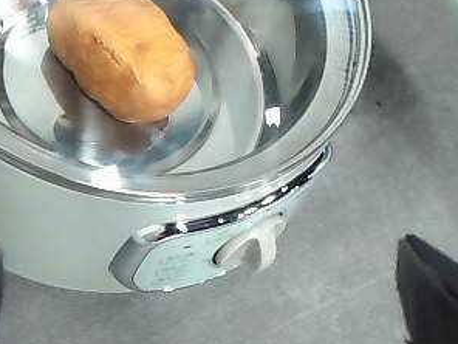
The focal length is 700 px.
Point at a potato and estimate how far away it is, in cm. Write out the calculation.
Position in the image: (119, 44)
Edges: (82, 88), (160, 9)
Size in the image = √((160 - 82)² + (88 - 9)²) = 111 px
True size ≈ 6.2 cm
Distance from the camera = focal length × true size / size in the image = 700 × 6.2 / 111 = 39.1 cm
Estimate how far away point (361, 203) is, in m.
0.480
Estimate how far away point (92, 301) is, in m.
0.394
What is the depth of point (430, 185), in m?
0.505
